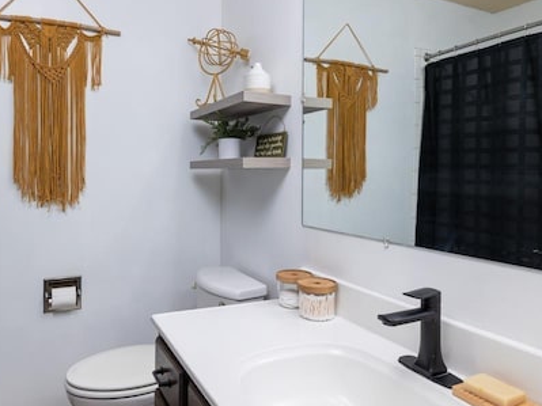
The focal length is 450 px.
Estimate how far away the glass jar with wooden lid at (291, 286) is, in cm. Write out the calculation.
Endpoints: (294, 268), (294, 308)
Physical size: about 12.7 cm
Size in pixels = 308 - 268 = 40 px
Depth = focal length * physical size / size in pixels = 450 * 12.7 / 40 = 142.9 cm
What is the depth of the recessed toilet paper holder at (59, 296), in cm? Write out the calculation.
Endpoints: (42, 294), (81, 294)
Physical size: about 17.6 cm
Size in pixels = 81 - 42 = 39 px
Depth = focal length * physical size / size in pixels = 450 * 17.6 / 39 = 203.1 cm
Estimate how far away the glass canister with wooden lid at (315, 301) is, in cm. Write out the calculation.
Endpoints: (317, 276), (317, 321)
Physical size: about 13.4 cm
Size in pixels = 321 - 276 = 45 px
Depth = focal length * physical size / size in pixels = 450 * 13.4 / 45 = 134.0 cm
